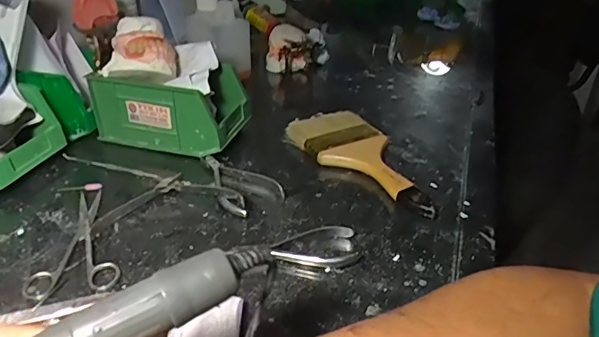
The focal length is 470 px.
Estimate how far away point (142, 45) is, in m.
0.515
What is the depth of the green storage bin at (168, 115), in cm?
58.8
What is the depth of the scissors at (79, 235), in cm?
42.6
